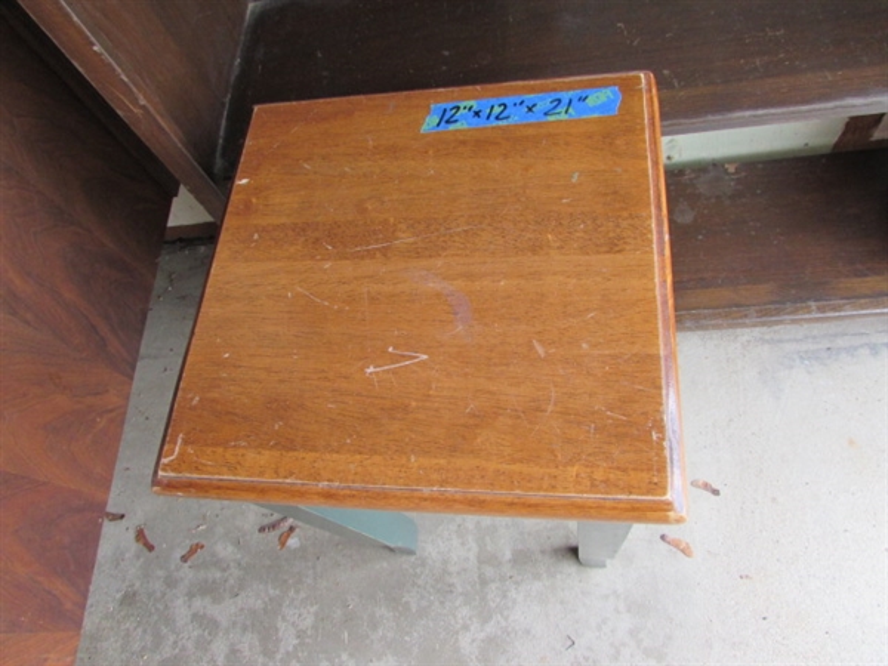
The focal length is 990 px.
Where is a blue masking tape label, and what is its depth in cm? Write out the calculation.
Location: (524, 108)
Edge pixels: (425, 120), (622, 98)
Apparent span = sqrt((622 - 425)^2 + (120 - 98)^2) = 198 px
True span: about 15.0 cm
Depth = focal length * true span / apparent span = 990 * 15.0 / 198 = 75.0 cm
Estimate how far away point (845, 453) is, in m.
1.024
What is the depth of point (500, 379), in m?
0.661
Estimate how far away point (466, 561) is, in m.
1.042
